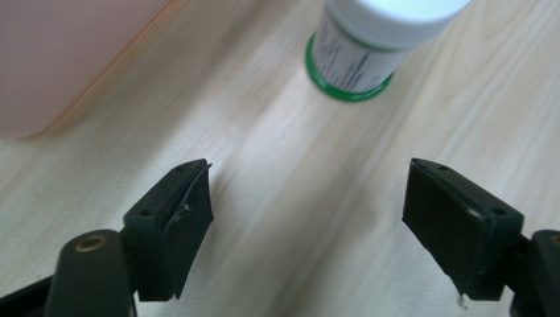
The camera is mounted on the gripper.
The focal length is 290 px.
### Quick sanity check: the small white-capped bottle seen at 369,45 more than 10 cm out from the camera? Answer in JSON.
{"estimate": false}

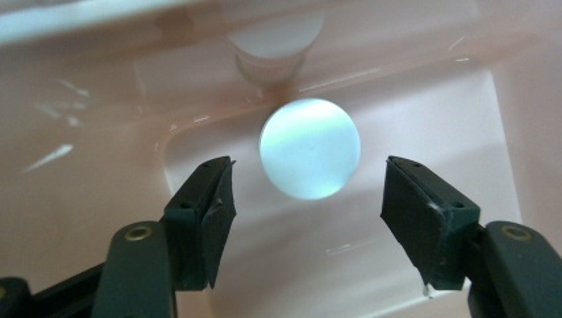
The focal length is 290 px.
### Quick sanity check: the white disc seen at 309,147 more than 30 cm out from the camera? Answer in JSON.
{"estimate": false}

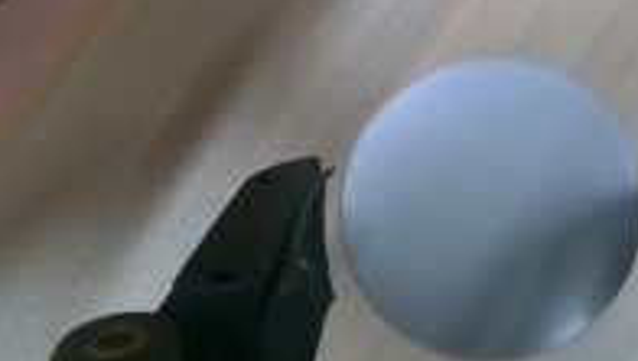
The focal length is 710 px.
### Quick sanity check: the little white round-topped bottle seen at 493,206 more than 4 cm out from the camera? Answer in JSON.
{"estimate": true}

